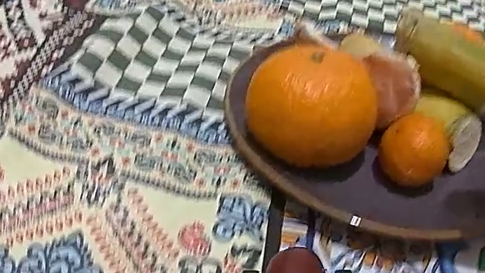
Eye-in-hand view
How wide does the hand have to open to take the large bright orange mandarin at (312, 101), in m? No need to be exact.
Somewhere near 0.06 m.
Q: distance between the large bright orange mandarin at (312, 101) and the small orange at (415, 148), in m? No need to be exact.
0.06 m
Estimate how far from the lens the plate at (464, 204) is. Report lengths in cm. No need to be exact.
Estimated at 21 cm.
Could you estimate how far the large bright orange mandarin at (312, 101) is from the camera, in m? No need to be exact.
0.19 m.
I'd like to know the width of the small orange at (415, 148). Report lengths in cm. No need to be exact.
It measures about 4 cm.
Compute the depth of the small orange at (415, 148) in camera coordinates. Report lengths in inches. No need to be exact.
8 in, roughly.
